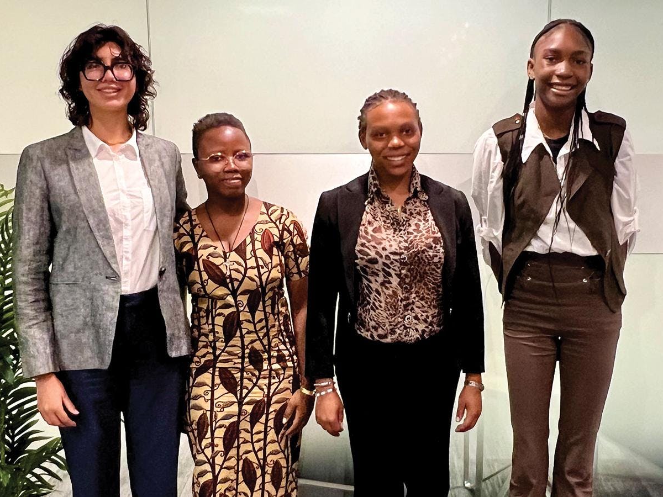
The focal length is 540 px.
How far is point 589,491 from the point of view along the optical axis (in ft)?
5.70

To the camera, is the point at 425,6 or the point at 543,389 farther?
the point at 425,6

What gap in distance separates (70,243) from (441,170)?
158 cm

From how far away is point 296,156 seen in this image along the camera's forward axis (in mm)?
2408

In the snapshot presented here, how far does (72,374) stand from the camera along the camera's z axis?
151 centimetres

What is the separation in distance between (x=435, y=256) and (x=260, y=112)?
1257 millimetres

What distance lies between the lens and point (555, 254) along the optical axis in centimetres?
164

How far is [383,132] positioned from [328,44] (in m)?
1.11

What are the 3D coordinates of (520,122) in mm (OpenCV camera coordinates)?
(593, -396, 1690)

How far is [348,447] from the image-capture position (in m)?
2.64

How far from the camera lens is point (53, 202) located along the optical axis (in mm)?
1449

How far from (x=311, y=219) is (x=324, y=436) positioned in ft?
3.49

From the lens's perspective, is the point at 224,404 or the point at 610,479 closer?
the point at 224,404

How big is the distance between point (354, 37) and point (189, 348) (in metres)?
1.56

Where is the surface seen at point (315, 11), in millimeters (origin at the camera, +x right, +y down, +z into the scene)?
(-72, -1041, 2357)

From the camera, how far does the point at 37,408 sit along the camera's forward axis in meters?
1.81

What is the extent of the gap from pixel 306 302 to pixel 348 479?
131 cm

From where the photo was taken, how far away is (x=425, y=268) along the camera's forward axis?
1.50 m

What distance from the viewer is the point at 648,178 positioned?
2.46 m

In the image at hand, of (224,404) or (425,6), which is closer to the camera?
(224,404)

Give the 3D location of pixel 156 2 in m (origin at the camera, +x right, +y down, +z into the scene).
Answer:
(-0.76, -1.07, 2.33)
